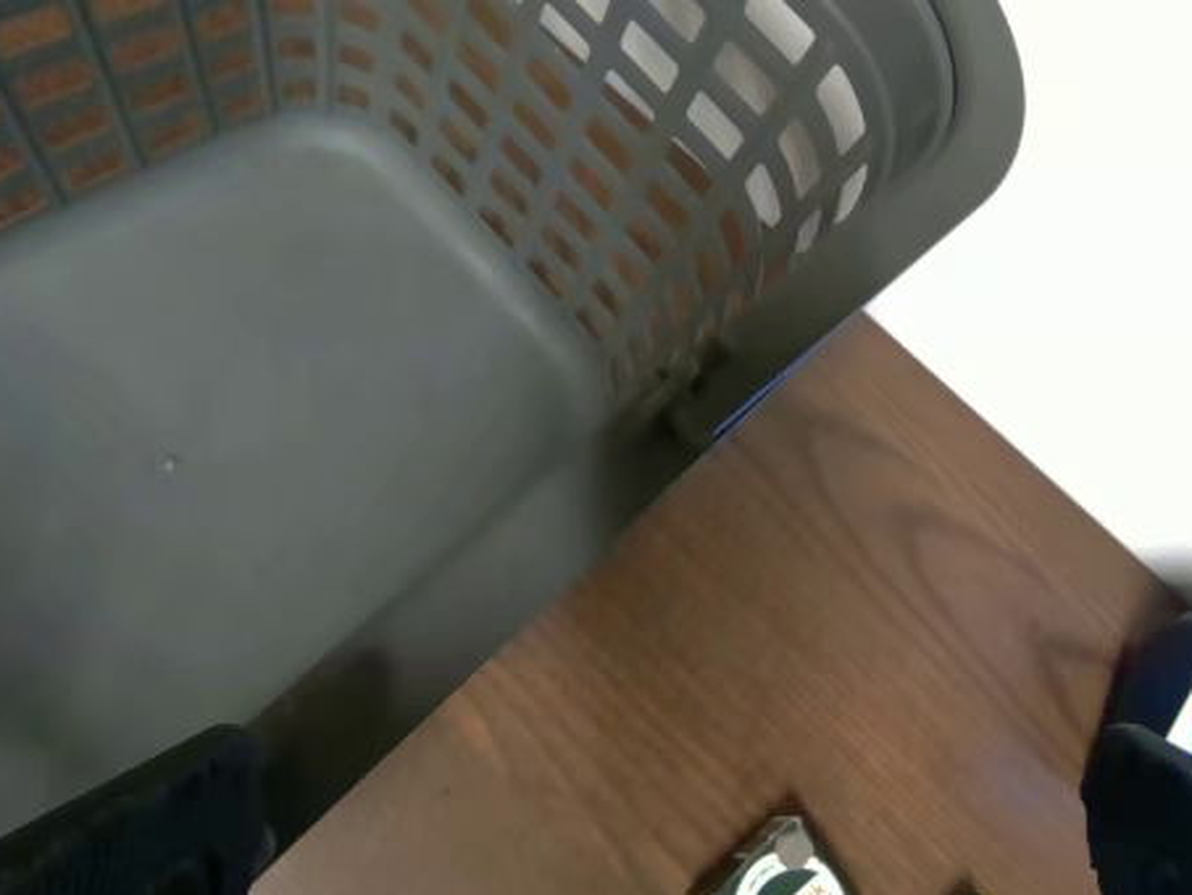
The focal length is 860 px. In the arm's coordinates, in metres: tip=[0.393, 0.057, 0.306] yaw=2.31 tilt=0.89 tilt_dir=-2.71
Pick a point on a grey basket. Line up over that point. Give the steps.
Grey basket: at (267, 393)
Going straight down, the gripper lands at: (404, 804)
Gap right in the image: about -0.080 m
Gap up in the image: about 0.165 m
Image right, in the arm's axes = (cos(yaw), sin(yaw)) = (cos(2.31), sin(2.31)) = (-0.674, 0.739)
Image up, in the arm's axes = (-sin(yaw), cos(yaw)) = (-0.739, -0.674)
Move = gap right * image right + gap up * image up = -0.080 * (-0.674, 0.739) + 0.165 * (-0.739, -0.674) = (-0.068, -0.170) m
Target = tip + move = (0.393, 0.057) + (-0.068, -0.170) = (0.325, -0.113) m
Distance to move = sqrt((-0.068)^2 + (-0.170)^2) = 0.183 m
Lined up before the move (within 0.02 m)? 0.183 >= 0.02, so no
